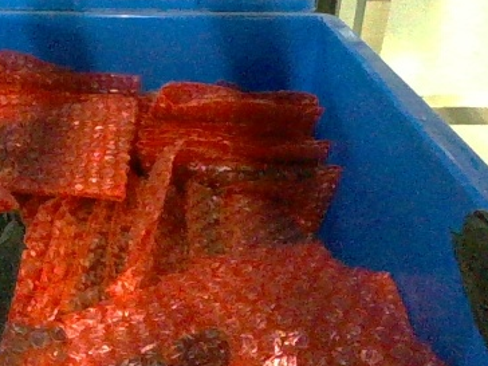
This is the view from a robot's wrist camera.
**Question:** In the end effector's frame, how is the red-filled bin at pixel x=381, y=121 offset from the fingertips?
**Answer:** 104 millimeters right; 99 millimeters down; 199 millimeters forward.

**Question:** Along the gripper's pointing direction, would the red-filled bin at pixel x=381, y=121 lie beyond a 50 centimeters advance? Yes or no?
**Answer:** No.

